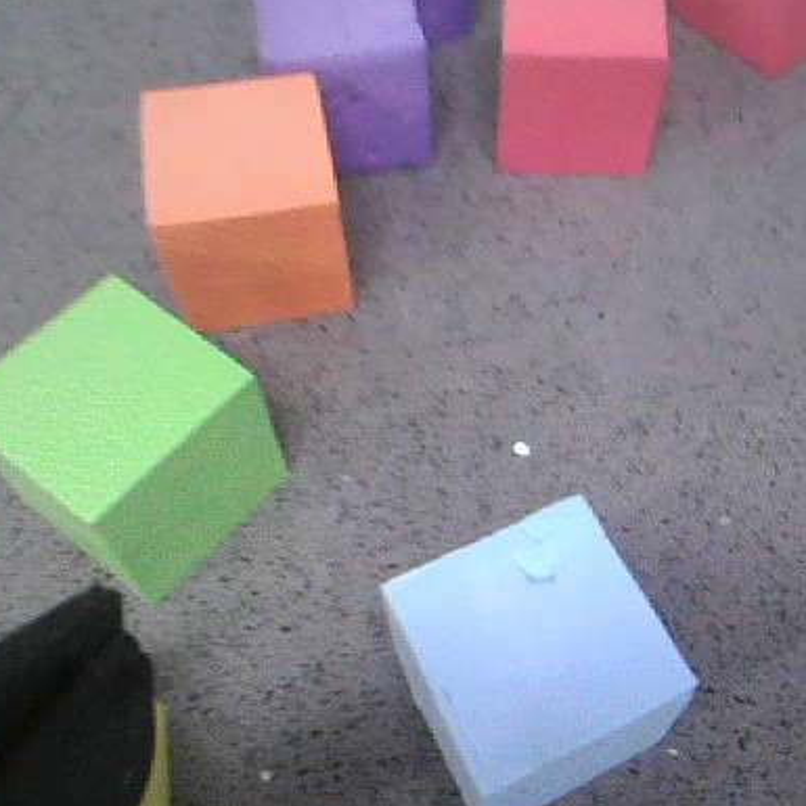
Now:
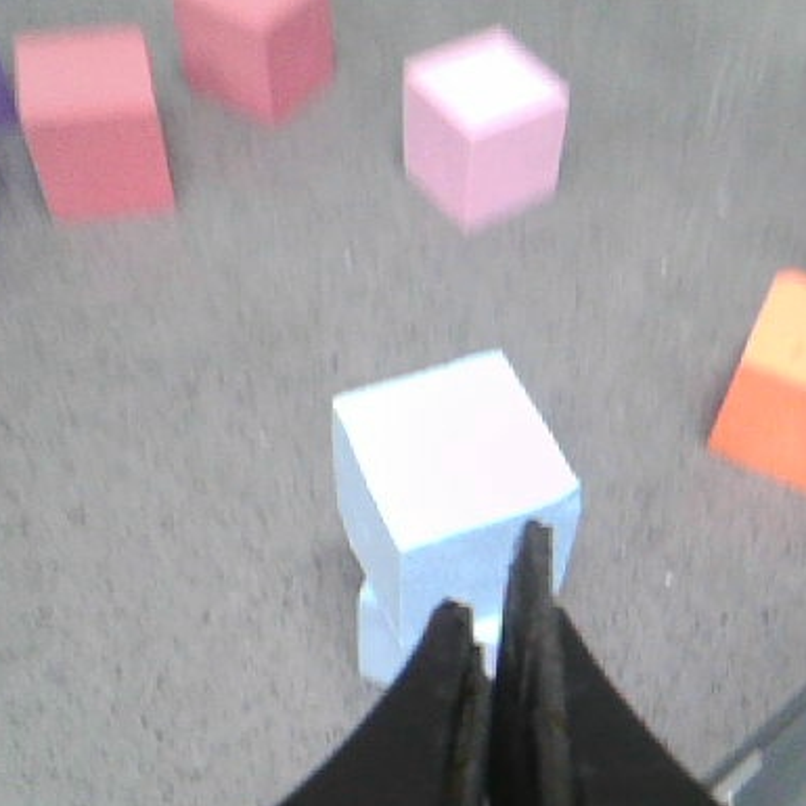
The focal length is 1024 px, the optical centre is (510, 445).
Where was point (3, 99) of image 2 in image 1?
[463, 7]
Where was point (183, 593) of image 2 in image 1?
hidden
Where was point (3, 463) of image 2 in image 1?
[410, 486]
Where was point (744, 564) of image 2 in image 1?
out of view
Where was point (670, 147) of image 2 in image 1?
out of view
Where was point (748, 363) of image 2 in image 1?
out of view
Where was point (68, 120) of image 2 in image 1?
[554, 53]
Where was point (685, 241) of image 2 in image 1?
out of view
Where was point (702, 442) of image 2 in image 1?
out of view
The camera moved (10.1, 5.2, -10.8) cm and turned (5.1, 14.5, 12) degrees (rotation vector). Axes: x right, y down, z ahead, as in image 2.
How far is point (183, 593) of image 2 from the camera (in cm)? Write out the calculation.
Match in image 1: hidden, so can't triangulate
Depth by eye ≈ 40.4 cm
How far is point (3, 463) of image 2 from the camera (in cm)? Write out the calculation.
Match in image 1: (410, 486)
Lens distortion: small
With the camera's turn undone = (410, 486) rotated by (-5.1, -14.5, -12) degrees = (157, 633)
Parallax in y = 633 − 463 = 170 px
Pixels from centre = 633 − 445 = 188 px
Depth = (focal length × move down − pixels from centre × move ahead) ÷ parallax = (1024 × 5.2 − 188 × (-10.8)) ÷ 170 = (5324.8 − (-2030.4)) ÷ 170 = 7355.2 ÷ 170 = 43.3 cm
